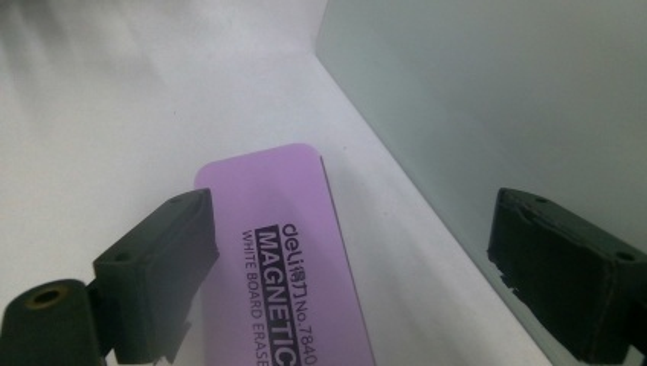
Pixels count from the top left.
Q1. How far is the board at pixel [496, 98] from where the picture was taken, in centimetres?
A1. 11.0

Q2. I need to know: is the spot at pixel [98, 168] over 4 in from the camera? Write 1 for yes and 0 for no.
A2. 1

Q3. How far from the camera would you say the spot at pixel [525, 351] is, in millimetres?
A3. 120

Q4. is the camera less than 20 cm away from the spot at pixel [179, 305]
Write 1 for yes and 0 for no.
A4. 1

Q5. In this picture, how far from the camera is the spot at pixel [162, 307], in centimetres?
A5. 6.6

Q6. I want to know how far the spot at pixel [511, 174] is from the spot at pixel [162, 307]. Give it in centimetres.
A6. 11.0

